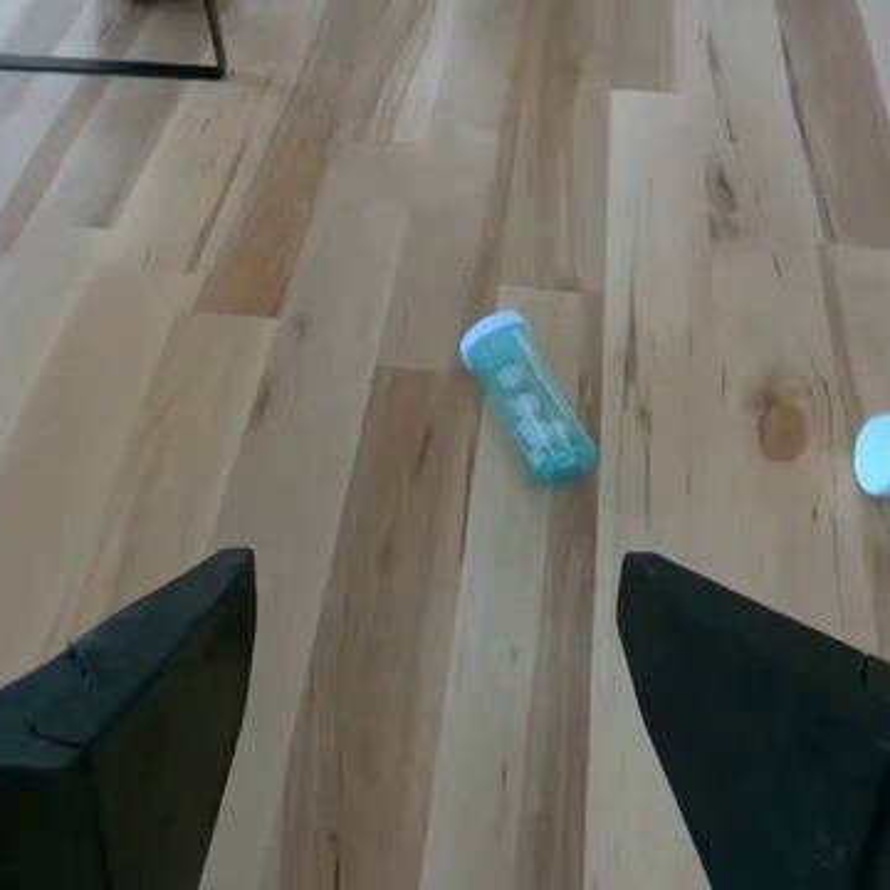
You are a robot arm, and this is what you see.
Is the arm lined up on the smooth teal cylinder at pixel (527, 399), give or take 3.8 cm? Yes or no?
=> no
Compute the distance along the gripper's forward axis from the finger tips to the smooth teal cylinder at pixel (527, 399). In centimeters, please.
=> 18 cm
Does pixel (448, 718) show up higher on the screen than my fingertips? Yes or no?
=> no
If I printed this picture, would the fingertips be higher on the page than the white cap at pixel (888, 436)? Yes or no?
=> no
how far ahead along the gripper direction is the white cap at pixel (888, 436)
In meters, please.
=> 0.16 m
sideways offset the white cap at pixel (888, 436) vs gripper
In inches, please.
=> right by 6 in
